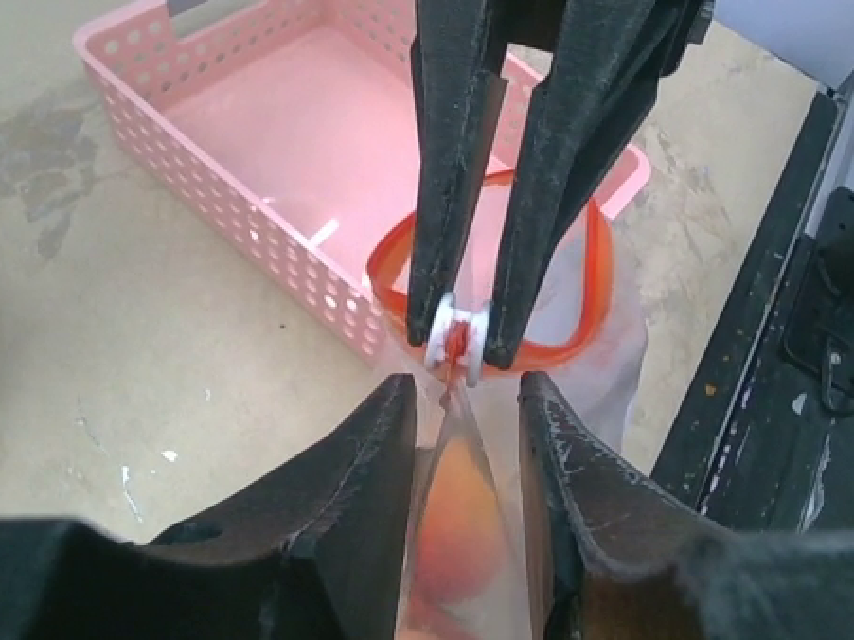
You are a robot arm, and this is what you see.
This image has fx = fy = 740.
Lining my fingers up with the pink basket near column 273, row 114 takes a sideways move of 6.0 inches to the left.
The camera sees the white slider near column 449, row 315 at a depth of 4.9 inches.
Only counting the approach direction, the pink basket near column 273, row 114 is forward of the fingertip plane by 13.6 inches.
